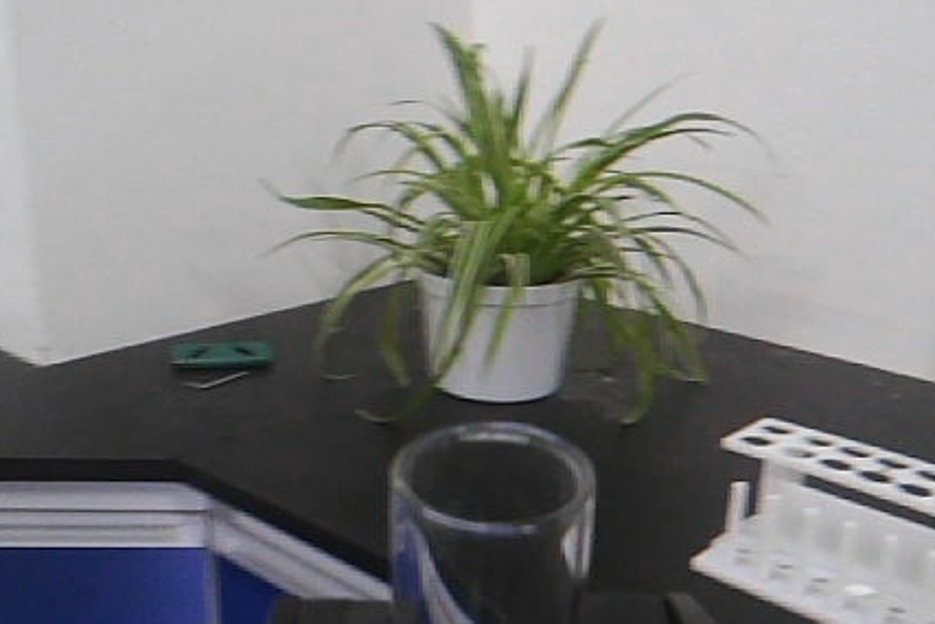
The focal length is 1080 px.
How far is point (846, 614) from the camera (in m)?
0.745
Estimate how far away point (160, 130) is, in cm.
119.1
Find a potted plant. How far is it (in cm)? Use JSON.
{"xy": [513, 224], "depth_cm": 104.0}
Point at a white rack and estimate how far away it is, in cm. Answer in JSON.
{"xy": [874, 574], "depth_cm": 75.5}
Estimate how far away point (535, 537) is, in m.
0.096
